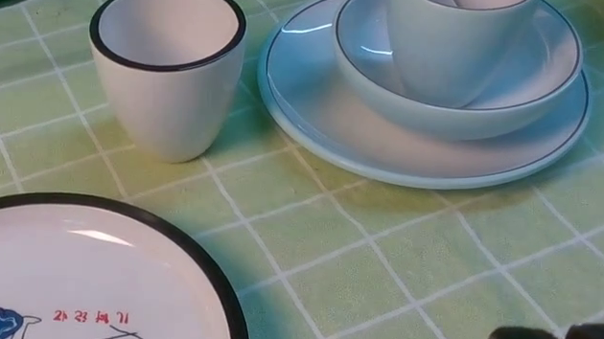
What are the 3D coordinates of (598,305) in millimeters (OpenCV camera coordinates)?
(133, 61, 405)

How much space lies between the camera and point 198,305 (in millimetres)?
373

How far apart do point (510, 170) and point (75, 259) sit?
215 millimetres

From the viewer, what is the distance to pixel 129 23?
43.3 cm

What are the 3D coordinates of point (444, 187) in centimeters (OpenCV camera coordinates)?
(6.9, 0.9, 43.1)

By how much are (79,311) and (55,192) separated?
6.3 centimetres

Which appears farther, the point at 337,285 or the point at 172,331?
the point at 337,285

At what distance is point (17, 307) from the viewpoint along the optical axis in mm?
375

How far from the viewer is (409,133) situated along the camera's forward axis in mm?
468

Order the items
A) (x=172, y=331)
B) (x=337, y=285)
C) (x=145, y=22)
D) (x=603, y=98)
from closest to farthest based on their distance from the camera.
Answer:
(x=172, y=331) < (x=337, y=285) < (x=145, y=22) < (x=603, y=98)

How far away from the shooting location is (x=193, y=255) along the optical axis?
1.252 feet

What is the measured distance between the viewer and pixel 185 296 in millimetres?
379

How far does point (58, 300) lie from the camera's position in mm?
380

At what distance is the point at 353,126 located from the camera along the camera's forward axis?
0.472 meters

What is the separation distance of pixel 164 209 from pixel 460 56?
16.5cm

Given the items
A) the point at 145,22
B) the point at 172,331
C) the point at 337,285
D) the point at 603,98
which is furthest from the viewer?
the point at 603,98

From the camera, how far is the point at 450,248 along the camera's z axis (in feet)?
1.386

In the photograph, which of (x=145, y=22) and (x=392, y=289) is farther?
(x=145, y=22)

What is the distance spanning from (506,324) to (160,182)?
0.597 feet

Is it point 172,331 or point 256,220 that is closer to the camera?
point 172,331

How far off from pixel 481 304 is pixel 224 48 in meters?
0.166

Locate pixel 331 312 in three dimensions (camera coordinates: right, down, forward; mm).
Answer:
(13, 65, 392)

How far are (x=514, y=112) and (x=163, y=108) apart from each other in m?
0.170
